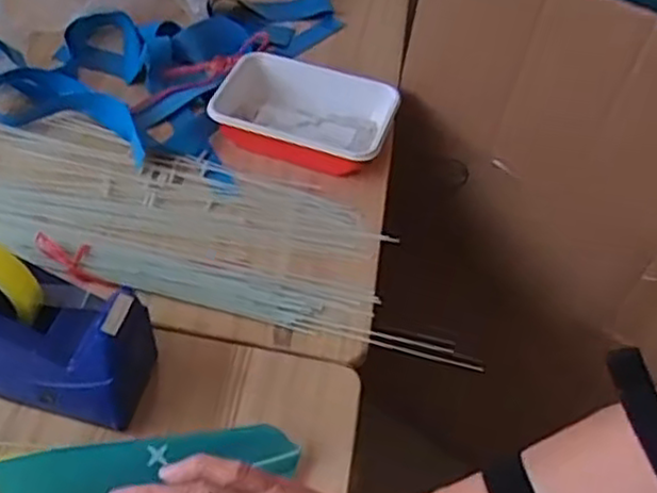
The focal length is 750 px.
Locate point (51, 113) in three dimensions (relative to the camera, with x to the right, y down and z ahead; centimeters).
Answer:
(-28.1, -13.5, 73.8)

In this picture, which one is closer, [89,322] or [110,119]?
[89,322]

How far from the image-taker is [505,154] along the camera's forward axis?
748 millimetres

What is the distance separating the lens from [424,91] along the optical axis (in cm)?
85.5

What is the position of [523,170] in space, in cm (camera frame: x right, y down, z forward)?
(18.8, -7.4, 75.0)

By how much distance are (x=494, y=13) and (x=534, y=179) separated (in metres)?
0.163

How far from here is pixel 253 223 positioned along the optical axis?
2.176 ft

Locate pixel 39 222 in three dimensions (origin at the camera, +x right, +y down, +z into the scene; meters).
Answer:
(-0.254, -0.022, 0.640)

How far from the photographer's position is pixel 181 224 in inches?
25.73

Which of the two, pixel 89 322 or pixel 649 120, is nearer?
pixel 89 322

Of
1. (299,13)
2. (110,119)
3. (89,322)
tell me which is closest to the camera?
(89,322)

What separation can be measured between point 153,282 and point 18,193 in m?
0.172

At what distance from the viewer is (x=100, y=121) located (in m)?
0.727

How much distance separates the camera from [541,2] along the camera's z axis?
67.2 cm

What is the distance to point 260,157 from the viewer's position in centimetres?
71.9

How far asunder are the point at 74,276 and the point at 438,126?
14.93 inches

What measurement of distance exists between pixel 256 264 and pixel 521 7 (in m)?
0.334

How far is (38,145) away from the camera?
706 millimetres

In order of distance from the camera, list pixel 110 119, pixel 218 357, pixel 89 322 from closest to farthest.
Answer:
pixel 89 322, pixel 218 357, pixel 110 119

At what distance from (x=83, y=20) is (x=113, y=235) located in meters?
0.324

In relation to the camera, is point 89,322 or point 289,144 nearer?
point 89,322

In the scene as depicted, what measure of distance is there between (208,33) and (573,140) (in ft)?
1.299

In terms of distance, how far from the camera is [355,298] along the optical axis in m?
0.619
